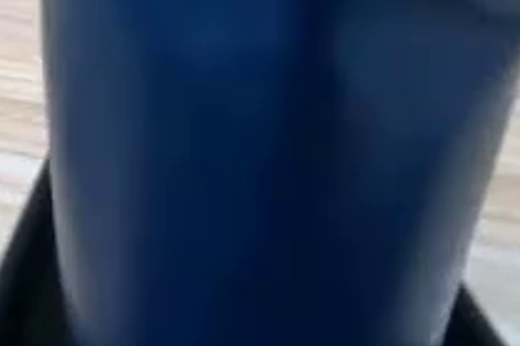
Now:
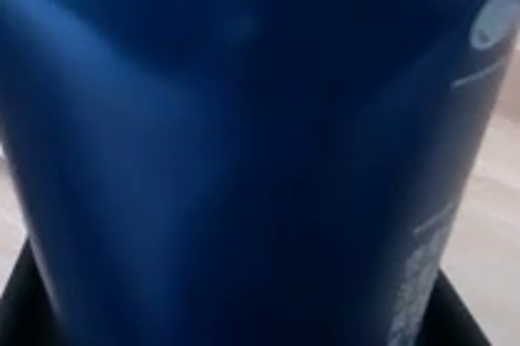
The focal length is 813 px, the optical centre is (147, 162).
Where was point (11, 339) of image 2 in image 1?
on the gripper
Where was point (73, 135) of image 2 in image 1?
on the gripper
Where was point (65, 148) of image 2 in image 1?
on the gripper
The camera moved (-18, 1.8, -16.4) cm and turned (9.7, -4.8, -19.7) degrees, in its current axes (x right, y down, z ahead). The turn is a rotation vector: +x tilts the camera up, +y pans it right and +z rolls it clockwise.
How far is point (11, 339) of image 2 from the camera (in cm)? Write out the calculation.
In image 1: it moves with the camera, so can't triangulate
Depth by eye ≈ 8.6 cm
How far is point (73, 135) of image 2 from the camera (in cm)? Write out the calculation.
In image 1: it moves with the camera, so can't triangulate
Depth by eye ≈ 5.1 cm
